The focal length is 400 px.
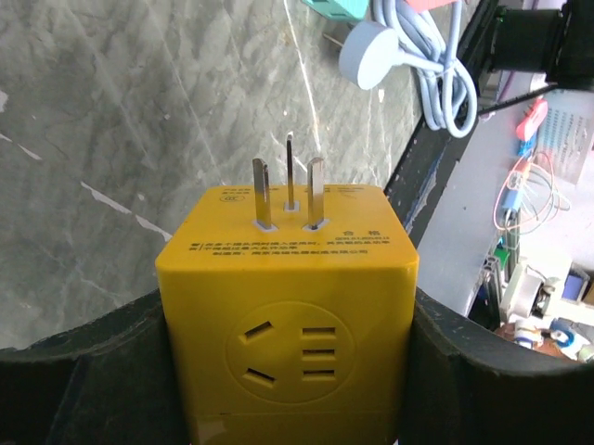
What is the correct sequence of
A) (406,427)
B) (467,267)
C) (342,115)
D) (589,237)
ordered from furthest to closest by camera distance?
1. (589,237)
2. (467,267)
3. (342,115)
4. (406,427)

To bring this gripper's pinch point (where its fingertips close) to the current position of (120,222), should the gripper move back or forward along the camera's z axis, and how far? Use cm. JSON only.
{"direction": "forward", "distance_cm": 2.4}

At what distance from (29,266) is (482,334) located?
15.4 cm

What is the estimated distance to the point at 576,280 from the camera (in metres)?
2.126

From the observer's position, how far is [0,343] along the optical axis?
0.151 meters

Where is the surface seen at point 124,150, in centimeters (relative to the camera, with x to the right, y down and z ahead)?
(-7.0, -2.9, 16.6)

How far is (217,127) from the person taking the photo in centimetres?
19.8

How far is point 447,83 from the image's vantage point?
0.318 meters

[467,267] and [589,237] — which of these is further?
[589,237]

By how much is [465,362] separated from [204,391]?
64 millimetres

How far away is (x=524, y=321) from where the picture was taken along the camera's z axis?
956 mm

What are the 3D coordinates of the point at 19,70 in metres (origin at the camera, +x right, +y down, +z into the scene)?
(-0.089, -0.049, 0.132)

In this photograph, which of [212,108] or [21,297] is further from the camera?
[212,108]

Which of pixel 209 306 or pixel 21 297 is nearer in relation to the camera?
pixel 209 306

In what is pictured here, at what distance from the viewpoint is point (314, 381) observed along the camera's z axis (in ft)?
0.317

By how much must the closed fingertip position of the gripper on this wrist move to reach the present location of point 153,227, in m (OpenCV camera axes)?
(-0.067, -0.016, 0.037)

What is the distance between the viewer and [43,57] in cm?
13.6

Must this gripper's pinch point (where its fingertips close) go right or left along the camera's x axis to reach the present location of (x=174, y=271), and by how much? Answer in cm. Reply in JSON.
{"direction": "left", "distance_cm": 2.8}

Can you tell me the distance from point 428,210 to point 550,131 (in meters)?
0.539

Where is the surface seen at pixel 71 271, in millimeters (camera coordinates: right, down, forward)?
(-89, 19, 163)

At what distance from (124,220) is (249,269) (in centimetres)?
10.9

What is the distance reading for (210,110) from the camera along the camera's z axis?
0.192m

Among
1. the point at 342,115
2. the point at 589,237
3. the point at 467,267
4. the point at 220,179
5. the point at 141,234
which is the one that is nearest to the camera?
the point at 141,234

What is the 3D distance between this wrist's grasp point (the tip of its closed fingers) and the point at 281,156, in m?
0.107

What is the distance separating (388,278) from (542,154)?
920mm

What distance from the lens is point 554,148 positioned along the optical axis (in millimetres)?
811

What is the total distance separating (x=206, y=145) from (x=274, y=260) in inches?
4.82
